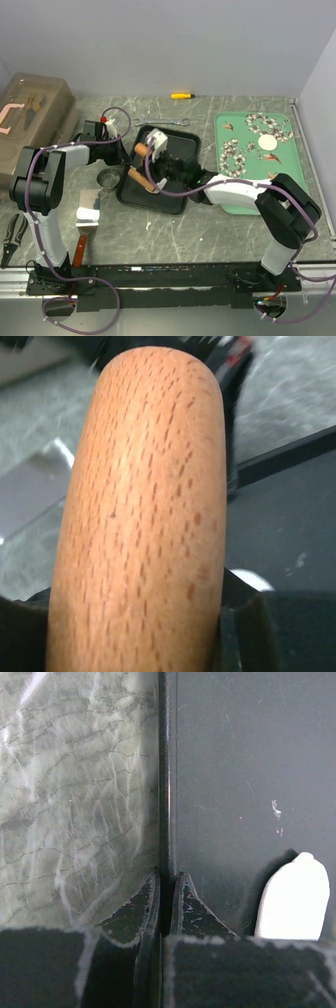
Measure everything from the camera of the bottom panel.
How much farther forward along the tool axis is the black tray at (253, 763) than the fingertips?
6.7 cm
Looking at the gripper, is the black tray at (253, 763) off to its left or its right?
right
